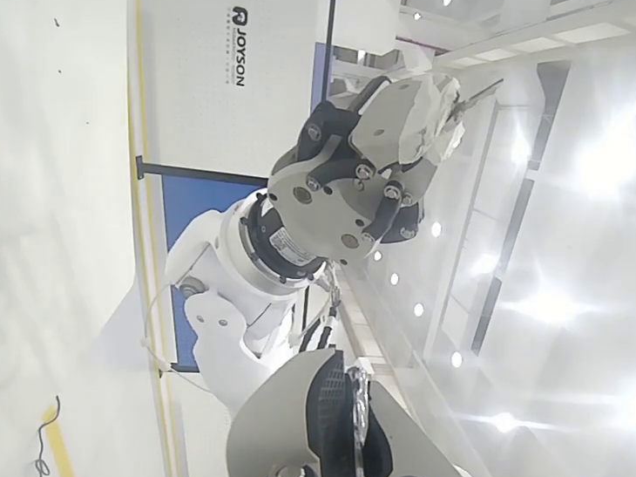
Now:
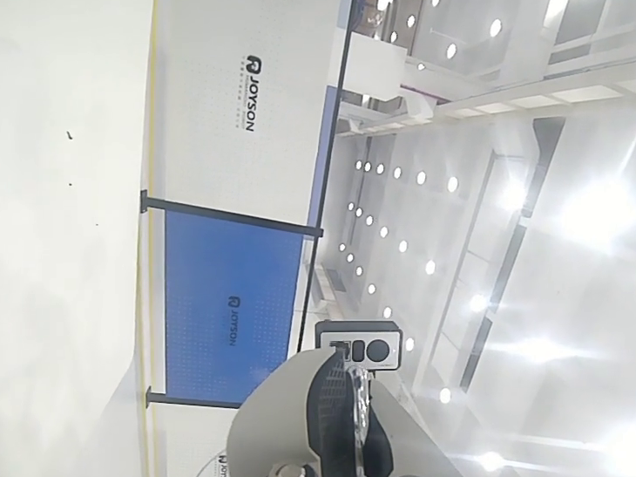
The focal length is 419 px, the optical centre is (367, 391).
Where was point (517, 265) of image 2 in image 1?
[525, 220]
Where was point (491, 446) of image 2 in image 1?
[505, 407]
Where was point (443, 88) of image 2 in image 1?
[440, 37]
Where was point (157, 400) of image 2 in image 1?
[169, 369]
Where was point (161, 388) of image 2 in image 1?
[172, 357]
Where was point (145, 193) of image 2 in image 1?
[141, 158]
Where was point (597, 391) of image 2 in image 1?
[610, 344]
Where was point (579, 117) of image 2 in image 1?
[585, 59]
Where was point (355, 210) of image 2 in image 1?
hidden
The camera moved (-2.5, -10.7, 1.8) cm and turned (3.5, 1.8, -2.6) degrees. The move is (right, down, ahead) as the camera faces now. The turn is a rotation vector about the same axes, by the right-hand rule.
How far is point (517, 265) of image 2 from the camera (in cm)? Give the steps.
Match in image 1: (525, 220)
Lens distortion: small
With the camera's turn undone = (525, 220) rotated by (-3.5, -1.8, 2.6) degrees = (514, 258)
Shift in y = 258 - 265 = -7 px, too small to triangulate
Depth ≈ 515.1 cm
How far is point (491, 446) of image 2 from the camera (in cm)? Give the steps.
Match in image 1: (505, 407)
Lens distortion: small
With the camera's turn undone = (505, 407) rotated by (-3.5, -1.8, 2.6) degrees = (490, 438)
Shift in y = 438 - 446 = -8 px, too small to triangulate
Depth ≈ 543.3 cm
